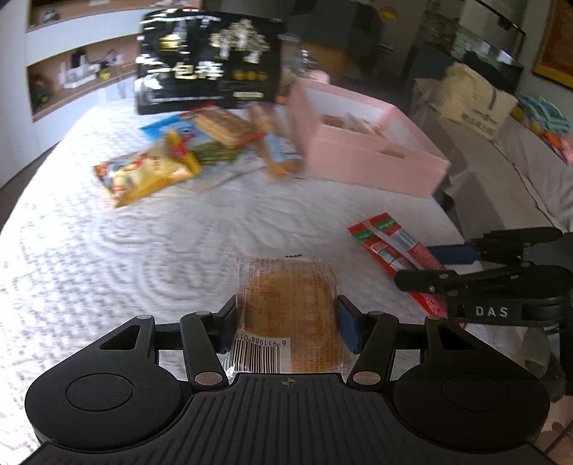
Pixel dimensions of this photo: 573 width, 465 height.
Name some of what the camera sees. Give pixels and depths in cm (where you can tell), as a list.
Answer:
- white textured cloth (107, 243): 18.3 cm
- cream bag (473, 100): 122.0 cm
- pale grey sofa (501, 172): 96.9 cm
- clear-wrapped round pastry (288, 308)

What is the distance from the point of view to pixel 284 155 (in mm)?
274

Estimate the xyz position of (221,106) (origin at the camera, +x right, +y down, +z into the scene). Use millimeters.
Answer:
(-104, -204, 384)

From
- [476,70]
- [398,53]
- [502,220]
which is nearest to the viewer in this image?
[502,220]

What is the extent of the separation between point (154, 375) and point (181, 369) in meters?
0.096

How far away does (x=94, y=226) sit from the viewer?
7.51 inches

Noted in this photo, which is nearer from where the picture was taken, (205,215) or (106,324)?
(106,324)

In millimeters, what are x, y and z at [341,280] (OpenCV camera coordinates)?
(45, 37, 215)

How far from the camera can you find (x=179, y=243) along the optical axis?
20.3 cm

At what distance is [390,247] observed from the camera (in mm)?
220

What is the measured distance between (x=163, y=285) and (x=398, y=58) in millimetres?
4349

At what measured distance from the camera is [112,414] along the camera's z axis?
0.040 metres

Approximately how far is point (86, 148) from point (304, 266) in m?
0.311

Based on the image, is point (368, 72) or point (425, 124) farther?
point (368, 72)

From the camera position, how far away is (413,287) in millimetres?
179

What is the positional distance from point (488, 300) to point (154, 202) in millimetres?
271

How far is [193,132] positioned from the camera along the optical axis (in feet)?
0.958

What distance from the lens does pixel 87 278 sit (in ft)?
0.516
